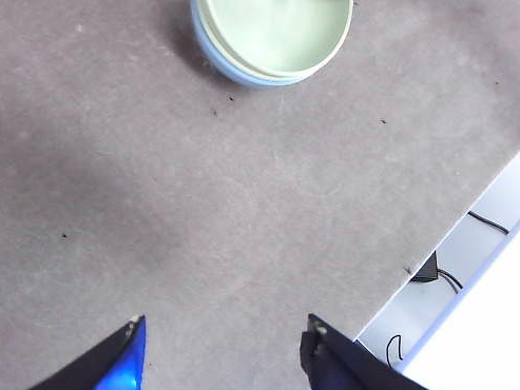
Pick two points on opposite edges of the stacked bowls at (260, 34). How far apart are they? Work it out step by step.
Actual size ≈ 13.4 cm
Edge pixels: (195, 34), (347, 34)
Size in the image = 347 - 195 = 152 px
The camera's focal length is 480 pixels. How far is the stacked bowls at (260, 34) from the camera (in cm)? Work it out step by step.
Distance from the camera = focal length · actual size / size in the image = 480 · 13.4 / 152 = 42.3 cm
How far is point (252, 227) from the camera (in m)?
0.465
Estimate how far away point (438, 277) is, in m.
1.340
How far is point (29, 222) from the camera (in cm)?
43.3
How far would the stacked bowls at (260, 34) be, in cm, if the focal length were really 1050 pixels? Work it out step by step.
Distance from the camera = focal length · actual size / size in the image = 1050 · 13.4 / 152 = 92.6 cm
